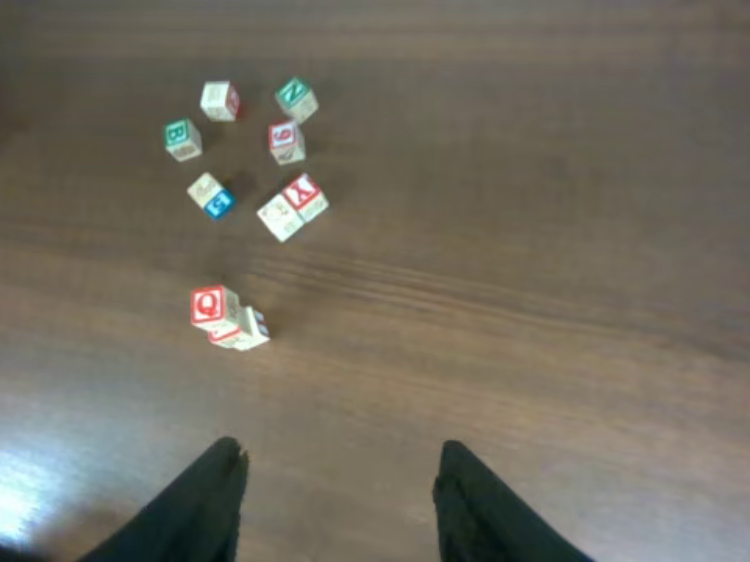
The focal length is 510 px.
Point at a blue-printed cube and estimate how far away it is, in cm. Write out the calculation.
Location: (207, 189)
Edges: (196, 181), (227, 212)
Apparent span = sqrt((227 - 196)^2 + (212 - 181)^2) = 44 px
Real span: about 4.5 cm
Depth = focal length * real span / apparent span = 510 * 4.5 / 44 = 52.2 cm
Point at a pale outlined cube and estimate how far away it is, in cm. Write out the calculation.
Location: (182, 138)
Edges: (176, 123), (189, 158)
Apparent span = sqrt((189 - 176)^2 + (158 - 123)^2) = 37 px
Real span: about 4.0 cm
Depth = focal length * real span / apparent span = 510 * 4.0 / 37 = 55.1 cm
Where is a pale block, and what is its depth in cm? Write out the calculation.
Location: (283, 220)
Edges: (268, 203), (293, 233)
Apparent span = sqrt((293 - 268)^2 + (233 - 203)^2) = 39 px
Real span: about 3.8 cm
Depth = focal length * real span / apparent span = 510 * 3.8 / 39 = 49.7 cm
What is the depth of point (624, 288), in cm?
43.2
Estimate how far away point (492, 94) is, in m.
0.516
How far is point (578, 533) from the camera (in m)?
0.386
